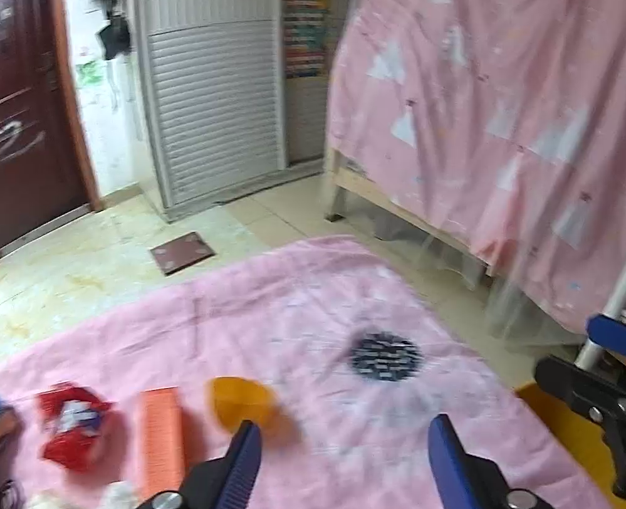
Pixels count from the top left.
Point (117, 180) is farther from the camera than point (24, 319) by 2.8ft.
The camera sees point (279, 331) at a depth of 1.0ft.
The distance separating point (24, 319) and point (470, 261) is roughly 6.4ft.
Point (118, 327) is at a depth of 1.0ft.
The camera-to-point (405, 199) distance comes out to 4.9ft.
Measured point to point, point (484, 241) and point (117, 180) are 7.2ft apart.
